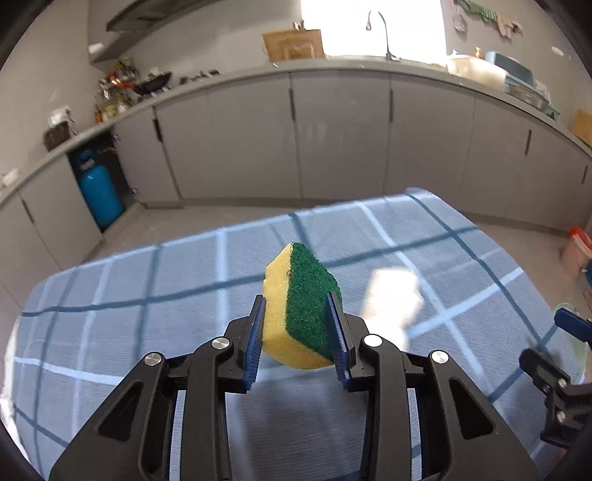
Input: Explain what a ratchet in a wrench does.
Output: It lets the wrench turn a fastener in one direction while swinging back freely in the other.
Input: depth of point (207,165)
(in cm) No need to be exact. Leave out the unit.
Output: 117
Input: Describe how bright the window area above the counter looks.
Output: Overexposed, bright white
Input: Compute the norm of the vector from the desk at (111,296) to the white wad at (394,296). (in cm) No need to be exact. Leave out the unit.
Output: 35
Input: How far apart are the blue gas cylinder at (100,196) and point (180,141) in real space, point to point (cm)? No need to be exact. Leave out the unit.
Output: 77
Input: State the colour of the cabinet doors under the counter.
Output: Grey
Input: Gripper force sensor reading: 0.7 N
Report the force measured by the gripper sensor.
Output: The gripper force sensor reads 0.7 N.
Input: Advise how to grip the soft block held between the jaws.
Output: Squeeze it gently but firmly enough that it doesn't slip, since it compresses easily.
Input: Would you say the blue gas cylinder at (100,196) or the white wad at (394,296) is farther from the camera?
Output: blue gas cylinder
